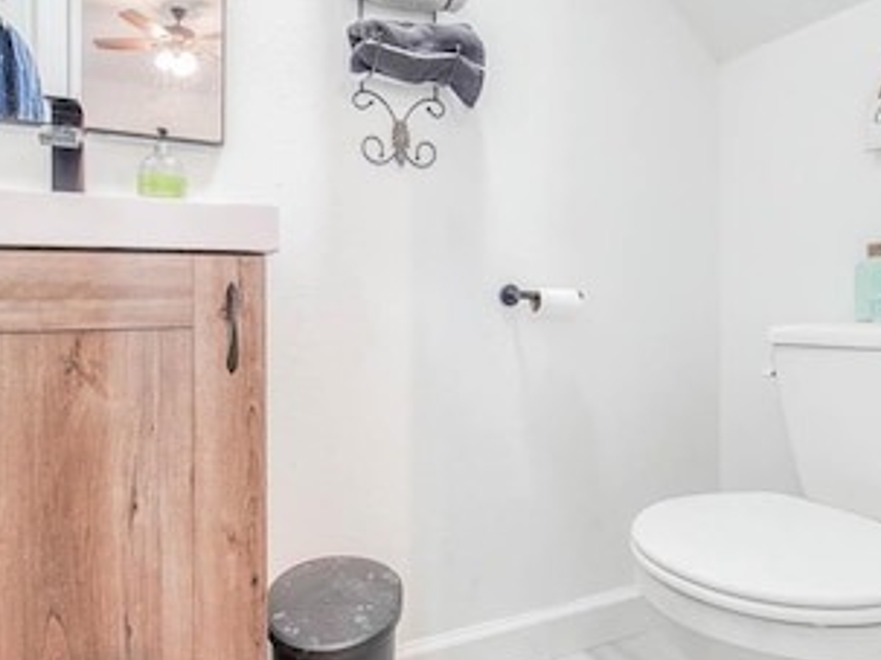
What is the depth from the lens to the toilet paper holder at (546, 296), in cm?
131.0
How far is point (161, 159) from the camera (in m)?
0.916
